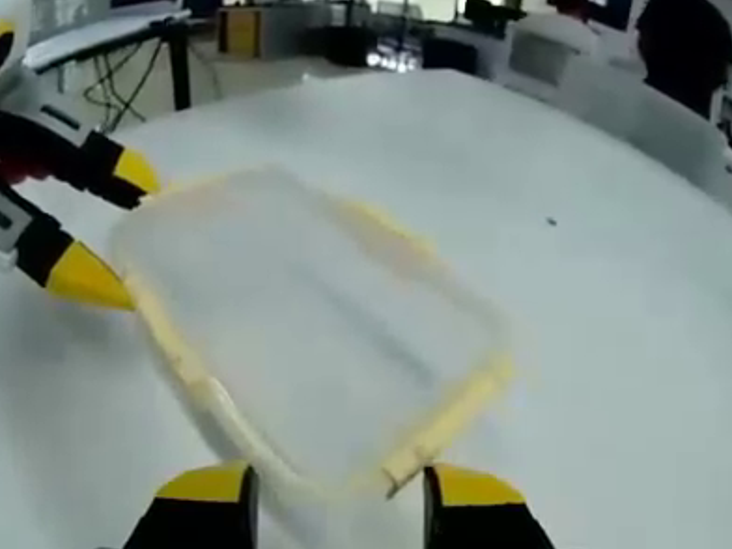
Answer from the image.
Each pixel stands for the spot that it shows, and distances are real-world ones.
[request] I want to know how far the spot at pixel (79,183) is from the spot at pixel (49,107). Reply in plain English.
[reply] 48mm
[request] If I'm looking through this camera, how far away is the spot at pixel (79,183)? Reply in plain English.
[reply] Roughly 170mm from the viewpoint.
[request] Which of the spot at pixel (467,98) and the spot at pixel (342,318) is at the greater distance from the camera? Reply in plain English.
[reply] Probably the spot at pixel (467,98).
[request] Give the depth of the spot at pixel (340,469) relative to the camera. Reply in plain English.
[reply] It's roughly 146mm from the lens.
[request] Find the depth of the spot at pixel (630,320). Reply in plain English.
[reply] Looks like 260mm.
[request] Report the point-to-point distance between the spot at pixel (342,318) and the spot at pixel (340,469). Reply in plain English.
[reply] Around 85mm, point to point.
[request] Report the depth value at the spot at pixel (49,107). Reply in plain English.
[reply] It's 145mm away.
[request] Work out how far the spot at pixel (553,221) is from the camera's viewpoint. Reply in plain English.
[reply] Close to 357mm.
